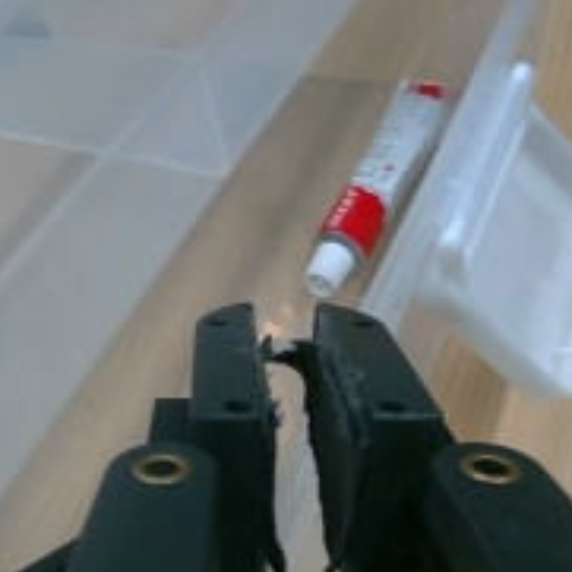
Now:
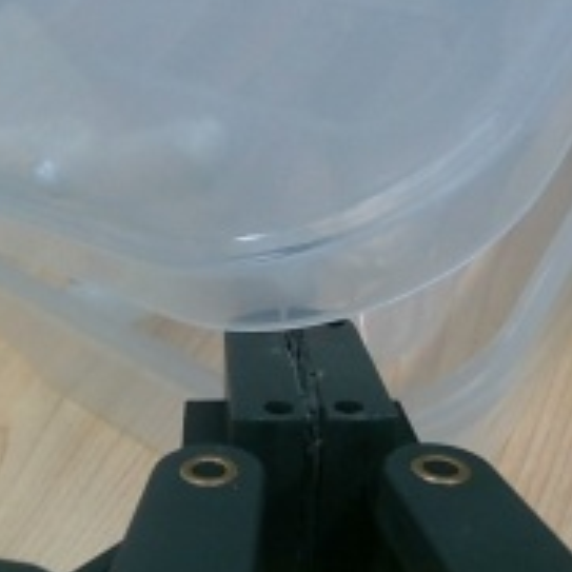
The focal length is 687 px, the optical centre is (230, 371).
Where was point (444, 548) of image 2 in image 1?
on the gripper
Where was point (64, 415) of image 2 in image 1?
out of view
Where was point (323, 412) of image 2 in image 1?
on the gripper
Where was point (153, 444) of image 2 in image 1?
out of view
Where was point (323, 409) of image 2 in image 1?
on the gripper
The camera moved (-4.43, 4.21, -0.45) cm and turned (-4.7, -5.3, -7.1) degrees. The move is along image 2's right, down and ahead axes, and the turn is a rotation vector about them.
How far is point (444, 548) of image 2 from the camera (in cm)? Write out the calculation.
Match in image 1: it moves with the camera, so can't triangulate
Estimated depth ≈ 6.3 cm
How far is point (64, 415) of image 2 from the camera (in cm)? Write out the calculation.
Match in image 1: out of view, so can't triangulate
Estimated depth ≈ 24.9 cm
